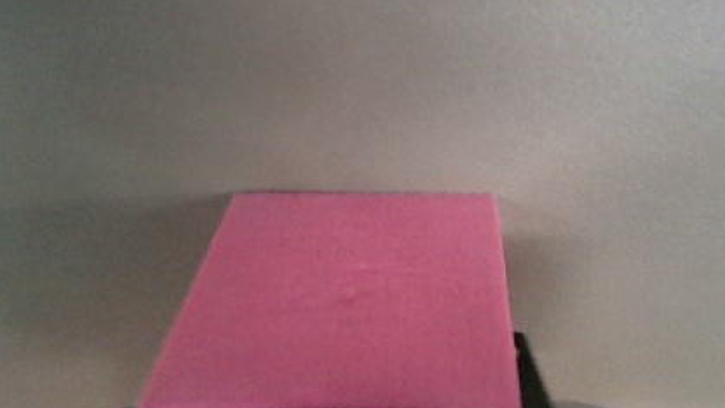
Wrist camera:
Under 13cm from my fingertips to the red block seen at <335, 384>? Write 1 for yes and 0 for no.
1

